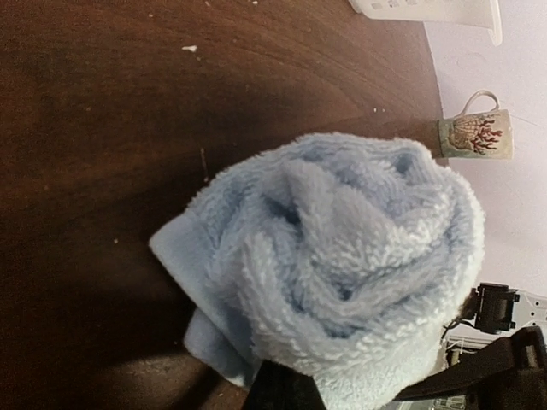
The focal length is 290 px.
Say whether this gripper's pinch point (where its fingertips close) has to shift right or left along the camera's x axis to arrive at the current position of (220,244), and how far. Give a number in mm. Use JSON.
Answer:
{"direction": "left", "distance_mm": 18}

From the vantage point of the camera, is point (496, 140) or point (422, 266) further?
point (496, 140)

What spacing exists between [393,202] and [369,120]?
14.0 cm

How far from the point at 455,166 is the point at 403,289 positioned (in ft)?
2.148

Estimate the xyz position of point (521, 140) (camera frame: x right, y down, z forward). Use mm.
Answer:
(540, -164, 474)

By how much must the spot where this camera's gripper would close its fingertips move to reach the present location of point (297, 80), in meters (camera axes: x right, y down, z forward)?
(0.007, -0.116, 0.033)

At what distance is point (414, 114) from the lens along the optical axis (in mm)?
309

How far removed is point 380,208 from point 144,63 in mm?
78

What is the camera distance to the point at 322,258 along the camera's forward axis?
0.220 feet

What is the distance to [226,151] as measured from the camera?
9.5 centimetres

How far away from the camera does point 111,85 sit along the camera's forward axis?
0.063 metres

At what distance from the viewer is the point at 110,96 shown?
0.208ft

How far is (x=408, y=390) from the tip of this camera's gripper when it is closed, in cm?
9.0

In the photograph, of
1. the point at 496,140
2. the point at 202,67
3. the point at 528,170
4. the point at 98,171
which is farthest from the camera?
the point at 528,170

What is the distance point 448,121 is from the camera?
1.476ft

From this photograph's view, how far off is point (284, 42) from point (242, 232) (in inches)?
3.80

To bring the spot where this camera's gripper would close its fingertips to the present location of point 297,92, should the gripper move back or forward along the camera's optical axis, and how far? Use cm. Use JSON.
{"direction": "forward", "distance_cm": 3.3}

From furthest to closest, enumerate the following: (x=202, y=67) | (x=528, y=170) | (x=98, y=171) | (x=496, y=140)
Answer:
(x=528, y=170) > (x=496, y=140) > (x=202, y=67) > (x=98, y=171)

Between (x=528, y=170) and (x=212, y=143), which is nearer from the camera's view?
(x=212, y=143)

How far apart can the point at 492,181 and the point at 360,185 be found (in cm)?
66.1

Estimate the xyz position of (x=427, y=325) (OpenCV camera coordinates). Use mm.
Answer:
(38, 29, 63)

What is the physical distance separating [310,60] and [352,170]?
91 millimetres

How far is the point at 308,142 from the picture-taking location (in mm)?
86

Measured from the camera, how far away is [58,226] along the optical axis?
54 mm

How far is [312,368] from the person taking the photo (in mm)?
64

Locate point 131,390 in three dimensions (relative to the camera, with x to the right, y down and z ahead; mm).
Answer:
(-44, 52, 65)
